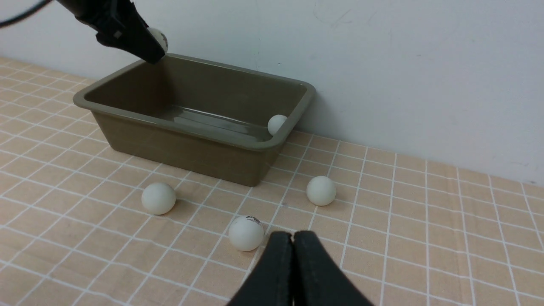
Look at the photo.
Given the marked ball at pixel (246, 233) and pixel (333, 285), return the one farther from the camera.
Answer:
marked ball at pixel (246, 233)
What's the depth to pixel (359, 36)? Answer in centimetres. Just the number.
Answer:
57.7
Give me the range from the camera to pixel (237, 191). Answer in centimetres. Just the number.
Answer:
53.7
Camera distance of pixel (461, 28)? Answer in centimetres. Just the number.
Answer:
52.5
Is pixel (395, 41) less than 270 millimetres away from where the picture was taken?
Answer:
No.
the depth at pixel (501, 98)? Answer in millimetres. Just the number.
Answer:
558
